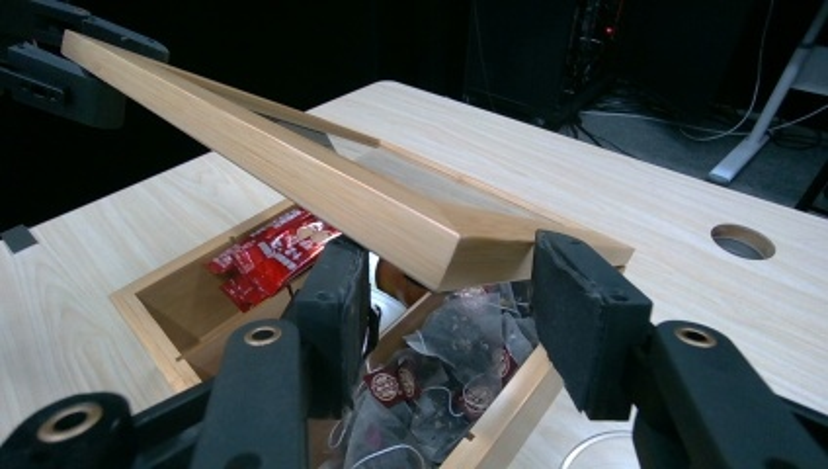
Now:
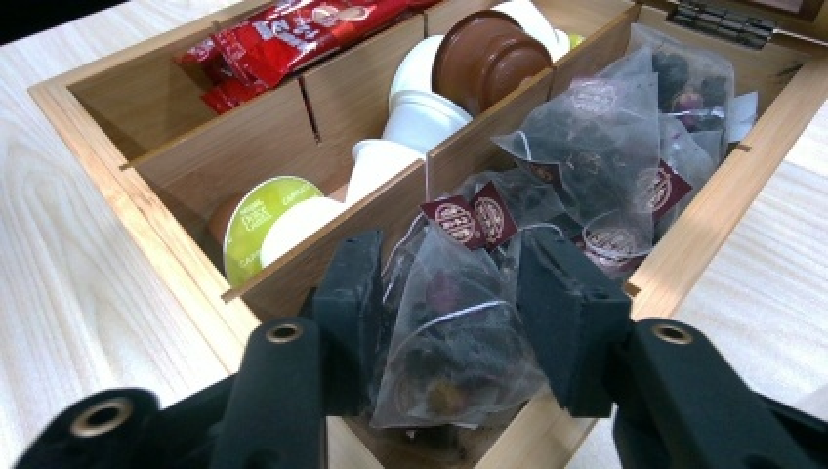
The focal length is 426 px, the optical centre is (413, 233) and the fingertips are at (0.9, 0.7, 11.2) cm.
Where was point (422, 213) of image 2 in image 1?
[364, 382]
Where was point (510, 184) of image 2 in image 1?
[418, 360]
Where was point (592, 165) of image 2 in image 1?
[466, 347]
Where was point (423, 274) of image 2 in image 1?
[362, 425]
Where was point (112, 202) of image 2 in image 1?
[173, 385]
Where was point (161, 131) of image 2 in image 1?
[189, 310]
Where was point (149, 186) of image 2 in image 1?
[195, 373]
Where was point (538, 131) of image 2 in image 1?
[433, 328]
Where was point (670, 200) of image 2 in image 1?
[508, 372]
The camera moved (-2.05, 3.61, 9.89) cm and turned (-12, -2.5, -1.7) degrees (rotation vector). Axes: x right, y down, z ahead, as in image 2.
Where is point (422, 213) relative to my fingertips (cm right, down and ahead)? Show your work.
Same point in image 1: (364, 382)
Lens distortion: small
Without the rotation = (364, 382) rotated by (12, 2.5, 1.7) degrees = (382, 286)
Disparity in y = 286 - 213 = 73 px
Pixels from centre = 286 - 233 = 53 px
Depth = (focal length * move down - pixels from centre * move ahead) / disparity = (426 * 3.61 - 53 * 9.89) / 73 = (1537.86 - 524.17) / 73 = 1013.69 / 73 = 13.9 cm
Right of the camera = (x - centre x) * depth / focal length = (422 - 413) * 13.9 / 426 = 0.3 cm
Down from the camera = (y - centre y) * depth / focal length = (213 - 233) * 13.9 / 426 = -0.7 cm
From the fingertips = (right, down, depth) - fingertips = (0.3, -0.7, 13.9) - (0.9, 0.7, 11.2) = (-0.6, -1.4, 2.7) cm
Is that point where the fingertips would close? no
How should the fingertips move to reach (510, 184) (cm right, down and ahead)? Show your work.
Same point in image 1: (418, 360)
Lens distortion: small
Without the rotation = (418, 360) rotated by (12, 2.5, 1.7) degrees = (434, 268)
Disparity in y = 268 - 184 = 84 px
Pixels from centre = 268 - 233 = 35 px
Depth = (focal length * move down - pixels from centre * move ahead) / disparity = (426 * 3.61 - 35 * 9.89) / 84 = (1537.86 - 346.15) / 84 = 1191.71 / 84 = 14.2 cm
Right of the camera = (x - centre x) * depth / focal length = (510 - 413) * 14.2 / 426 = 3.2 cm
Down from the camera = (y - centre y) * depth / focal length = (184 - 233) * 14.2 / 426 = -1.6 cm
From the fingertips = (right, down, depth) - fingertips = (3.2, -1.6, 14.2) - (0.9, 0.7, 11.2) = (2.3, -2.3, 3.0) cm
Is that point where the fingertips would close? no
